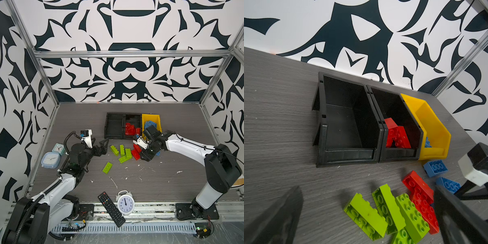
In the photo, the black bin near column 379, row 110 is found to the right of the gripper.
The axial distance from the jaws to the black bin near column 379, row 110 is twenty-two centimetres.
